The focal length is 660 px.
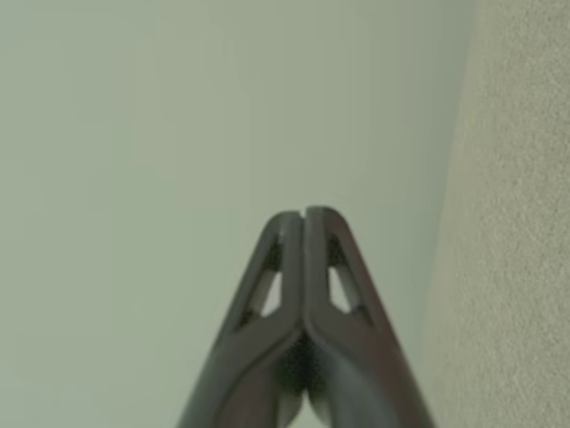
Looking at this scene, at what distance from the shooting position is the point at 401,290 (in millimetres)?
941

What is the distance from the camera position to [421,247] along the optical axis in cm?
89.5

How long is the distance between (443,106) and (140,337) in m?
0.533

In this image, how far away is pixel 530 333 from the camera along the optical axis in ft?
0.990

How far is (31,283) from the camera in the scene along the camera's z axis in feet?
2.936

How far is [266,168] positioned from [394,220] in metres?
0.188

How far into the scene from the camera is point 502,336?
0.339m

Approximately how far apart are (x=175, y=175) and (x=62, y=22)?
0.222 meters

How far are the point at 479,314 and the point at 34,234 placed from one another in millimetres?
638

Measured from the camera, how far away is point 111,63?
0.730 m

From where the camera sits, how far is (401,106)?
30.75 inches

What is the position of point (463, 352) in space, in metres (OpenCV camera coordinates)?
(0.110, 0.085, 0.415)

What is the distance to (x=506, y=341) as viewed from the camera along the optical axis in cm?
33.4

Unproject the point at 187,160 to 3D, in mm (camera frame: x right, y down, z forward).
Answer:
(-120, -66, 805)

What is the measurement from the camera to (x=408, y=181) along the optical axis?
841mm

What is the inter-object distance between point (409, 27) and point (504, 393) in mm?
490

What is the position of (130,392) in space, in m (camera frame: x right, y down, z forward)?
(-0.236, 0.272, 1.027)

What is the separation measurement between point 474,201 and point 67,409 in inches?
33.33

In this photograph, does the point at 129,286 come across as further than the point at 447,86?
Yes
